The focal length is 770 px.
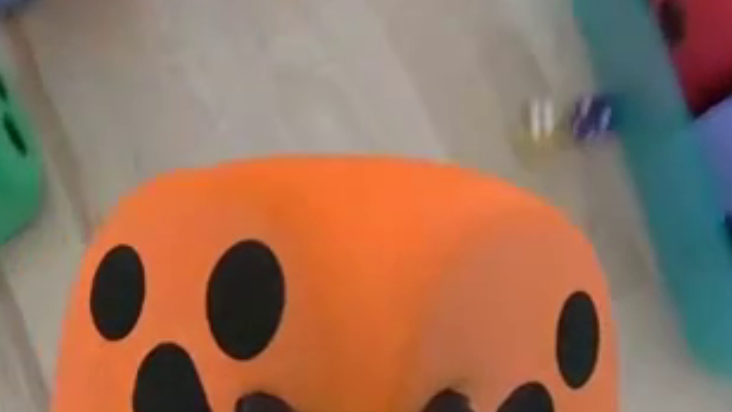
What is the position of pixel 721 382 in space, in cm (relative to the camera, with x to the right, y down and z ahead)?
(13.0, 6.6, 29.5)

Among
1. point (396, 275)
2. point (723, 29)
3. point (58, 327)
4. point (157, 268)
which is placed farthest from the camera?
point (58, 327)

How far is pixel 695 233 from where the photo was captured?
0.267 meters

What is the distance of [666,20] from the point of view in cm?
26.4

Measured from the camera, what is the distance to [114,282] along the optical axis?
12.9cm

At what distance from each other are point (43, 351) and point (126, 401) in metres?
0.205

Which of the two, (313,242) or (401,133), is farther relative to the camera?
(401,133)

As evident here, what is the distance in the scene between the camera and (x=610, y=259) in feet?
1.008

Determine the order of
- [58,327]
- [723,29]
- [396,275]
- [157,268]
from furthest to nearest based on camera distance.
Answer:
[58,327] > [723,29] > [157,268] > [396,275]

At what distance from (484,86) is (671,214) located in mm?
88

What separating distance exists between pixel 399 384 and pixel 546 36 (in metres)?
0.258

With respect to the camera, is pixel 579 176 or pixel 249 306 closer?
pixel 249 306

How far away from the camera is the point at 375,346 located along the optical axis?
3.79 inches

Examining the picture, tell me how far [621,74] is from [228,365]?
0.242 meters

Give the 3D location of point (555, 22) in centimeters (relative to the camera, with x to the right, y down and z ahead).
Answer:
(7.5, -7.3, 33.0)

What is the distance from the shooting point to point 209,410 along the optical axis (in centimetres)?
10.7

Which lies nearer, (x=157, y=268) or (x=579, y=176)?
(x=157, y=268)

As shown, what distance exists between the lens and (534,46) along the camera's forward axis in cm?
32.8

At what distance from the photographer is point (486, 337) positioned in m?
0.112

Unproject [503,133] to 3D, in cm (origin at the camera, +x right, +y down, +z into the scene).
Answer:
(5.3, -2.8, 32.0)

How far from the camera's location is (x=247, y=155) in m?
0.319

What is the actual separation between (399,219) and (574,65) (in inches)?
9.47

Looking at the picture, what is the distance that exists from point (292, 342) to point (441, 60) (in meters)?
0.243
